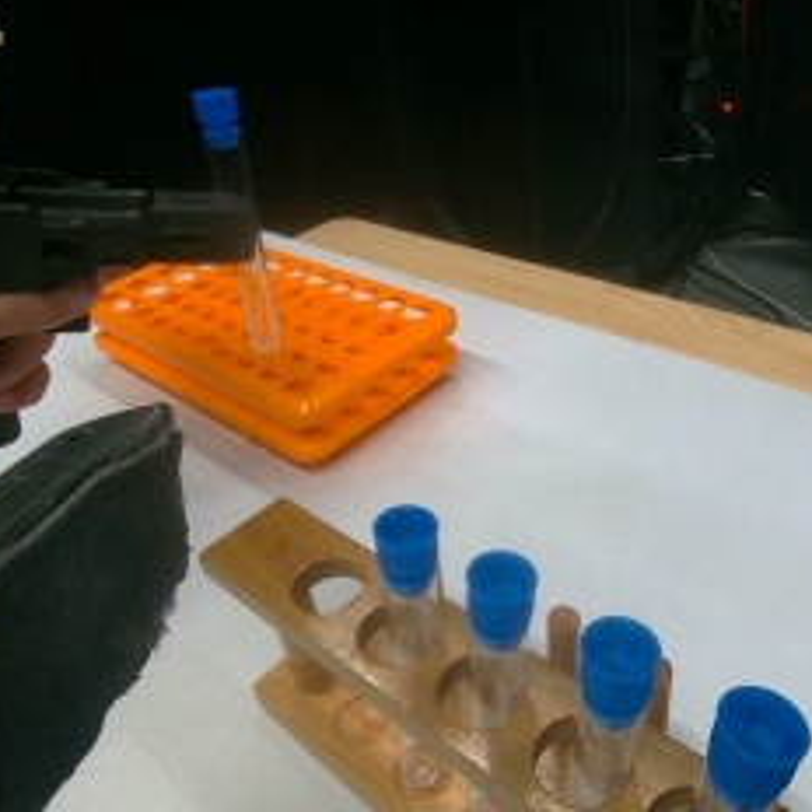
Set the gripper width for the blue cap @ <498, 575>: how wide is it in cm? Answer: Looks like 1.4 cm.
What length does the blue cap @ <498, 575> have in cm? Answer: Approximately 2.2 cm.
